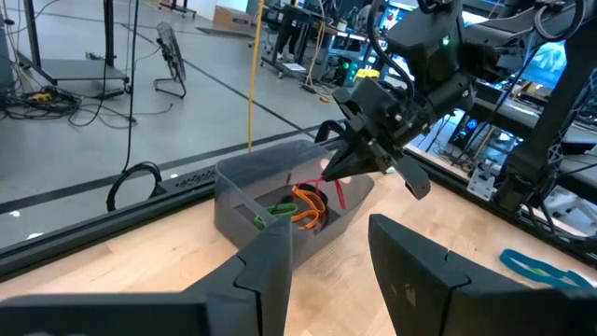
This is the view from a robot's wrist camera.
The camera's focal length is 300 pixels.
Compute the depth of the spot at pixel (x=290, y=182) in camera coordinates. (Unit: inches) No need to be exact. 20 in
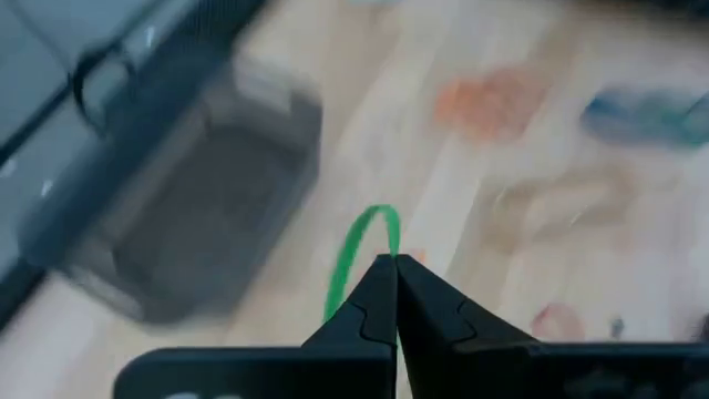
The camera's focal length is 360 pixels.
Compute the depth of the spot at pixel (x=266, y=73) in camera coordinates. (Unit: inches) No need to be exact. 15 in
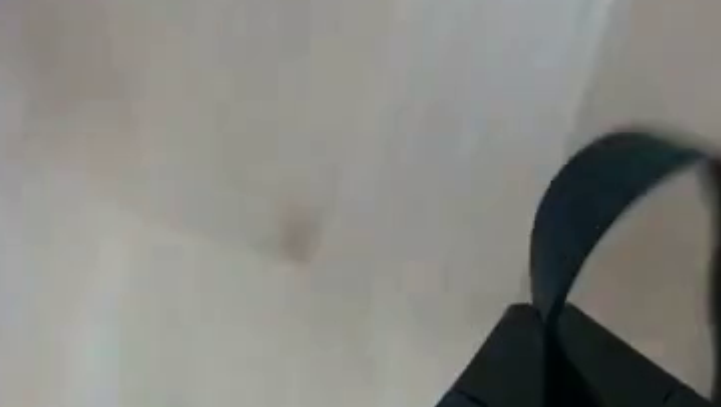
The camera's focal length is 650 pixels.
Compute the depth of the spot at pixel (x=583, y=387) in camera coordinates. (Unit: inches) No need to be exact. 3 in
